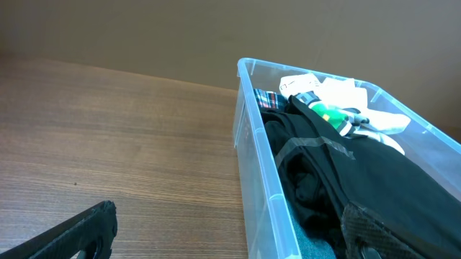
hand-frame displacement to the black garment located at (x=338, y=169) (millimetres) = right: 92 / down: 44 / forward: 92
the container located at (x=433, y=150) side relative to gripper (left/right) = right
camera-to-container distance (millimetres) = 313
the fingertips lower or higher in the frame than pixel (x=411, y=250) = higher
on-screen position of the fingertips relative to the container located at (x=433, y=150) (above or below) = below
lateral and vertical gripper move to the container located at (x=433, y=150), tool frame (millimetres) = right: 274 / down: 90
